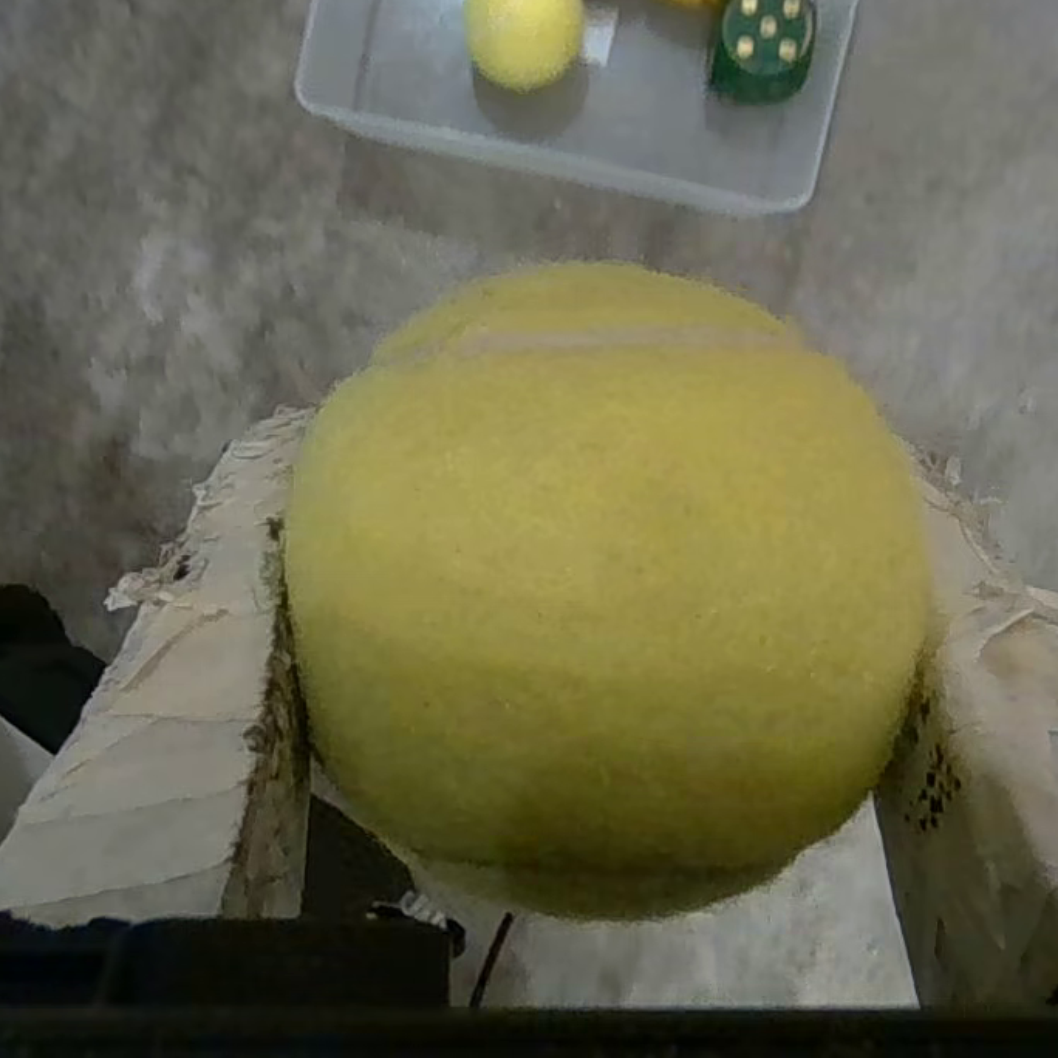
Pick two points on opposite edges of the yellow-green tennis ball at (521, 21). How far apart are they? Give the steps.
True size ~ 6.1 cm
Edge pixels: (464, 21), (582, 21)
Size in pixels = 582 - 464 = 118 px
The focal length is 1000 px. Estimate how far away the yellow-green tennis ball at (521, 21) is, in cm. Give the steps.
Depth = focal length * true size / size in pixels = 1000 * 6.1 / 118 = 51.7 cm
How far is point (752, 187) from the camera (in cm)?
55.8
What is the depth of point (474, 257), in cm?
57.8
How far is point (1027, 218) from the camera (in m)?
0.556
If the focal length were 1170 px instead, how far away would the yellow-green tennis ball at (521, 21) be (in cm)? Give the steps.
Depth = focal length * true size / size in pixels = 1170 * 6.1 / 118 = 60.5 cm
